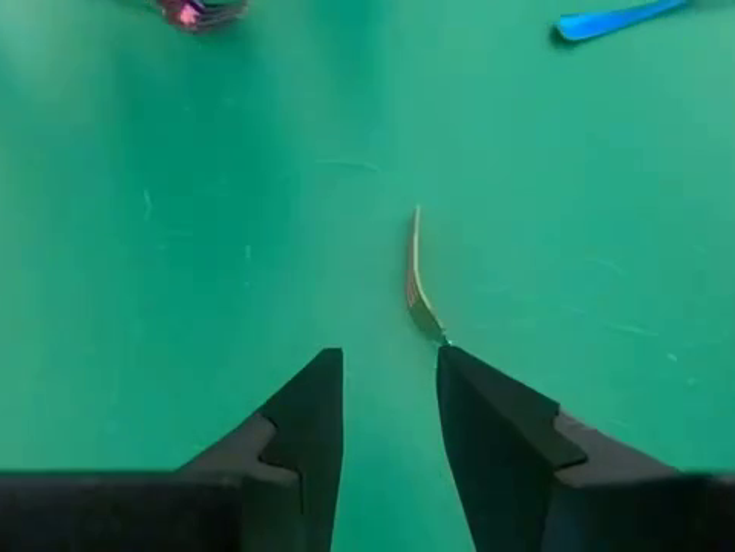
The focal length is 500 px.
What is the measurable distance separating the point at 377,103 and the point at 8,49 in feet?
0.741

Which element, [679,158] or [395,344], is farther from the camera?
[679,158]

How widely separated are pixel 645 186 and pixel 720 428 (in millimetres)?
116

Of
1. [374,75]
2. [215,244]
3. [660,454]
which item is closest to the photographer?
[660,454]

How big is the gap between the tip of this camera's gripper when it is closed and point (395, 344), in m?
0.115

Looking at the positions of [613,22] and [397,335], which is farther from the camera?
[613,22]

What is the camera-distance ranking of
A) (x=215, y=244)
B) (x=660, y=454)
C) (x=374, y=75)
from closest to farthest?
1. (x=660, y=454)
2. (x=215, y=244)
3. (x=374, y=75)

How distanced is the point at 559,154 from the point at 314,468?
23.8 cm

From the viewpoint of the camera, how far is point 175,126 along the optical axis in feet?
0.871

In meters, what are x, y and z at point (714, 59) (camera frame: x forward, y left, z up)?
(0.284, -0.192, 0.121)

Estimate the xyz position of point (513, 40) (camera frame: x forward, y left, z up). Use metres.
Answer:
(0.289, -0.083, 0.135)

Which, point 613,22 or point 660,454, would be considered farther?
point 613,22

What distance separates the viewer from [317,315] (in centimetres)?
22.8

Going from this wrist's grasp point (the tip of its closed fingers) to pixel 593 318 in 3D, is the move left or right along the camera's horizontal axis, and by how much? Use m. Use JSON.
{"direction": "right", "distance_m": 0.097}

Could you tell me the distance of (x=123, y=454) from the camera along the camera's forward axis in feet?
0.666

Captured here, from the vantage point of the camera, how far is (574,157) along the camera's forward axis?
26.0 cm

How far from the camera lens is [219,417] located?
0.688 ft

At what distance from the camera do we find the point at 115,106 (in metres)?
0.270

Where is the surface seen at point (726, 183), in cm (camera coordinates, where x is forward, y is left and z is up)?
(25.5, -17.9, 4.6)

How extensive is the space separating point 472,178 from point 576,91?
0.083 m

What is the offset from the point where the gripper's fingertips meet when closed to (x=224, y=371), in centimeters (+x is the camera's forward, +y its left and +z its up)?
(10.8, 6.9, -2.3)

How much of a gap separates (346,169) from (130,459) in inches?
6.62

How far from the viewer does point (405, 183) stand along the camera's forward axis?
25.4 cm

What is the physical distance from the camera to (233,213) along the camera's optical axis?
0.246m

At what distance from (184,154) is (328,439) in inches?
8.70

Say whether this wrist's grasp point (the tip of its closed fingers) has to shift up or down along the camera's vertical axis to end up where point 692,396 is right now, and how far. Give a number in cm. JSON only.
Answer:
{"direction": "down", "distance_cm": 3.2}

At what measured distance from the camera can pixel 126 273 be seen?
0.233 metres
